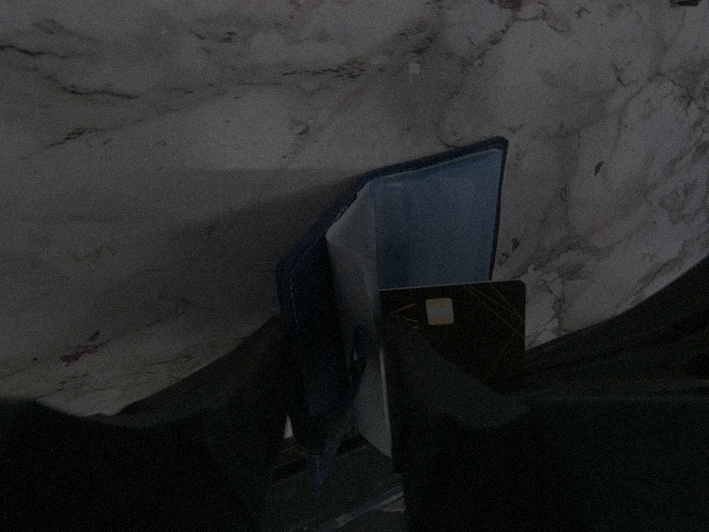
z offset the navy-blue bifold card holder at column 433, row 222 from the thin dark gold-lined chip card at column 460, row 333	4.9 cm
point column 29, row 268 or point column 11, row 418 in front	Point column 11, row 418
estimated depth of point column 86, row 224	12.5 cm
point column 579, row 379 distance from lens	14.4 cm
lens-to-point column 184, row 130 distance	12.9 cm
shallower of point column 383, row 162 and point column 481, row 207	Point column 383, row 162
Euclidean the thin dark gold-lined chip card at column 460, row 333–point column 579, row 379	4.2 cm
